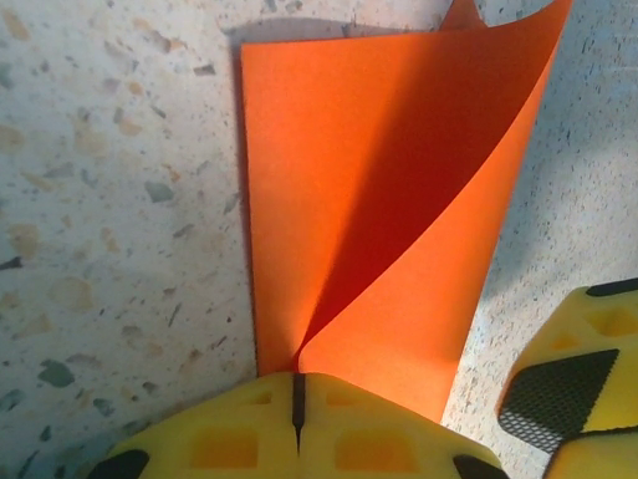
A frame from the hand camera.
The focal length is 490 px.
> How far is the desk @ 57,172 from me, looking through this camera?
about 54 mm
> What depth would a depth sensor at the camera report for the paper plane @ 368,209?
about 94 mm
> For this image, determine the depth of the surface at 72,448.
about 64 mm
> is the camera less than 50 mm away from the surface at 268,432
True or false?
false
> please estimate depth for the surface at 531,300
about 204 mm
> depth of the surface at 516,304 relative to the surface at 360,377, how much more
about 87 mm
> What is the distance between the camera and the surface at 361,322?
about 100 mm
